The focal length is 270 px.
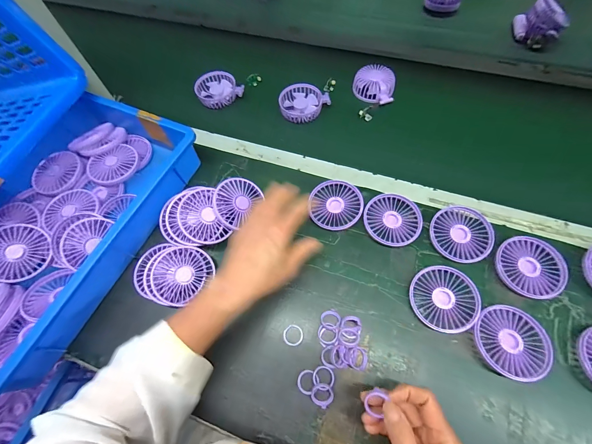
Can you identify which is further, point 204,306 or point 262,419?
point 262,419

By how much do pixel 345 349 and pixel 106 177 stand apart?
0.49 metres

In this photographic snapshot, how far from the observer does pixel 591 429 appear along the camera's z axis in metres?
0.32

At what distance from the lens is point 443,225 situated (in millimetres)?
424

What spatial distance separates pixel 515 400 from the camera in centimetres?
33.4

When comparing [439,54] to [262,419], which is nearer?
[262,419]

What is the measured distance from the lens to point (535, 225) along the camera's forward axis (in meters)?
0.43

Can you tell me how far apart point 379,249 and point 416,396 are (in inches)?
7.79

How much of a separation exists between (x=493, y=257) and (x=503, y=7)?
733 millimetres

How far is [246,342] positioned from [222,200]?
0.21m

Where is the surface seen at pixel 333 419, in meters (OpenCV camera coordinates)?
(0.046, 0.245, 0.340)

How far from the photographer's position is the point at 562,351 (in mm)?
352

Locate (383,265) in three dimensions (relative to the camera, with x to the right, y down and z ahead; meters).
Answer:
(0.133, 0.066, 0.417)

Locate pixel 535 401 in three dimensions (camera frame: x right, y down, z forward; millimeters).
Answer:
(290, 218, 330)

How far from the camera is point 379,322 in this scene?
15.07 inches

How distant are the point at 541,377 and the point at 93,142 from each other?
75.8 cm

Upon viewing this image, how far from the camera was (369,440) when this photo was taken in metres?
0.33

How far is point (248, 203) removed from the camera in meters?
0.43

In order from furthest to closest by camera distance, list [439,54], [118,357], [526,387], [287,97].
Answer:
[439,54], [287,97], [526,387], [118,357]

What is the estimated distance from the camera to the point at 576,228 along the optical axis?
422mm

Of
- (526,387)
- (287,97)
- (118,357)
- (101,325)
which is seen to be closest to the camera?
(118,357)

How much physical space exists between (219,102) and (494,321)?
635mm

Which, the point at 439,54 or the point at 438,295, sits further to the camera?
the point at 439,54
